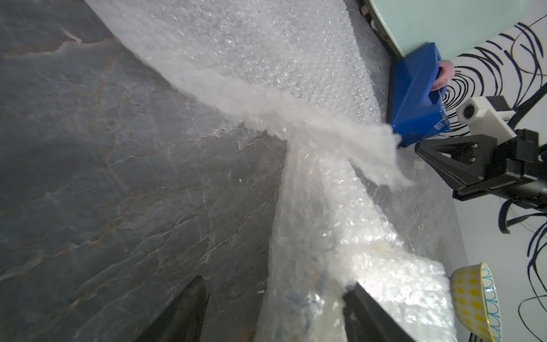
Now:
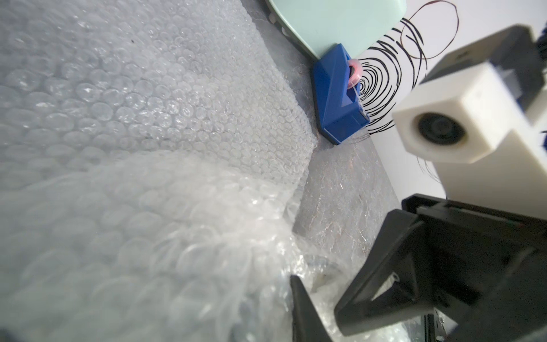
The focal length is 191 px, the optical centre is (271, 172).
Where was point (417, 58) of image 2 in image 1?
[529, 73]
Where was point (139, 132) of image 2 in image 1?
[253, 81]
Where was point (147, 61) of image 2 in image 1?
[265, 29]
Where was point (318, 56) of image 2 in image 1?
[403, 53]
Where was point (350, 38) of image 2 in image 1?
[446, 37]
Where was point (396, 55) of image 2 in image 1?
[499, 66]
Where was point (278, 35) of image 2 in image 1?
[366, 27]
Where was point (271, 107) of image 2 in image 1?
[348, 91]
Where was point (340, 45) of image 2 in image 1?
[433, 44]
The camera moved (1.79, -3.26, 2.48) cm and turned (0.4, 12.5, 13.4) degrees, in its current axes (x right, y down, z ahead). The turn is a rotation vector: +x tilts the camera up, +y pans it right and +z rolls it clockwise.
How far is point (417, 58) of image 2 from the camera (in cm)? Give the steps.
In image 1: (529, 73)
Lens distortion: small, but non-square pixels can throw off triangulation
Depth by eye ~ 51.0 cm
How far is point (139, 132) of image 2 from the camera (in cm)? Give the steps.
In image 1: (253, 81)
Lens distortion: small, but non-square pixels can throw off triangulation
Depth by eye ~ 11.1 cm
